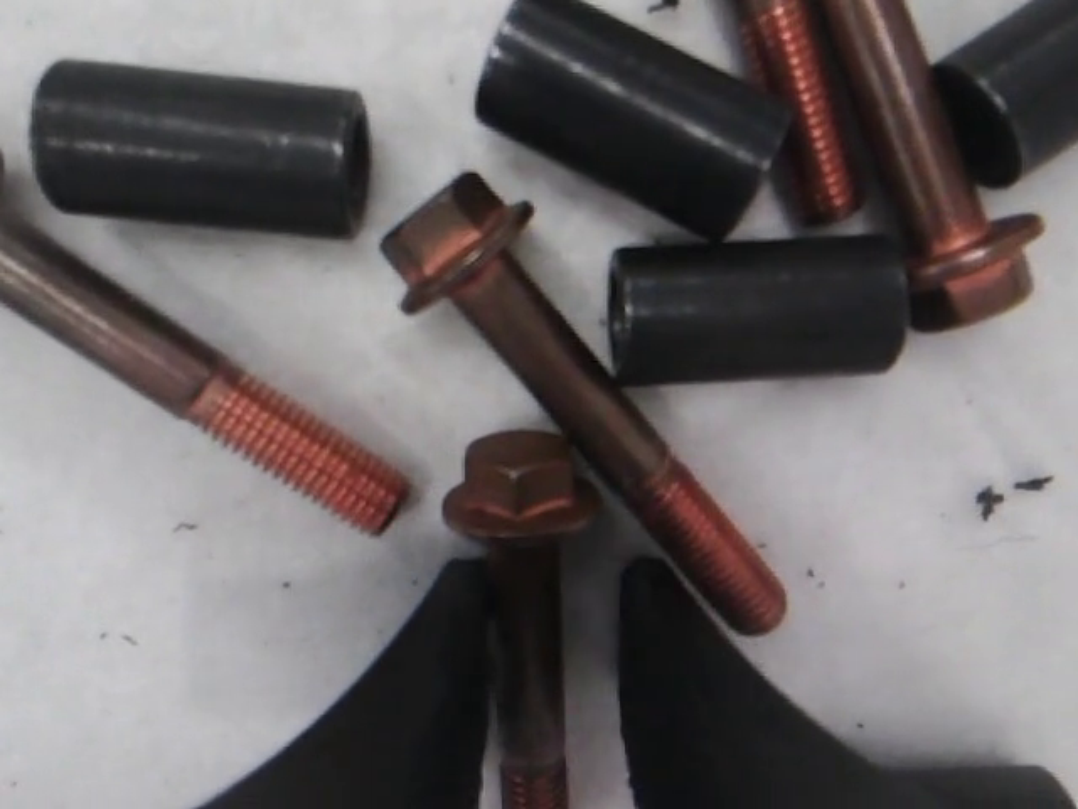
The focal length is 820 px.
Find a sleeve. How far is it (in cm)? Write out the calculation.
Pixel: (758, 309)
Endpoints: (609, 316), (908, 300)
Apparent size = sqrt((908 - 609)^2 + (316 - 300)^2) = 299 px
Actual size: about 3.8 cm
Distance from the camera = focal length * actual size / apparent size = 820 * 3.8 / 299 = 10.4 cm
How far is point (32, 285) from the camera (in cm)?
9.8
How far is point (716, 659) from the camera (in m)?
0.087
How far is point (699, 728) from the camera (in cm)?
7.5
